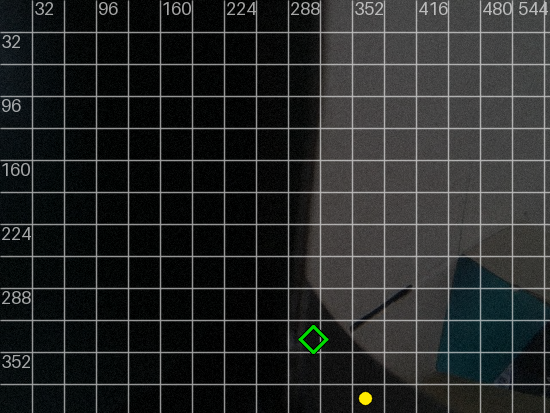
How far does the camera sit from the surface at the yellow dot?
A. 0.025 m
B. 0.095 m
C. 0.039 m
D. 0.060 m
D. 0.060 m
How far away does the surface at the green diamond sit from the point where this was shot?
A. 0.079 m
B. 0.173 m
A. 0.079 m
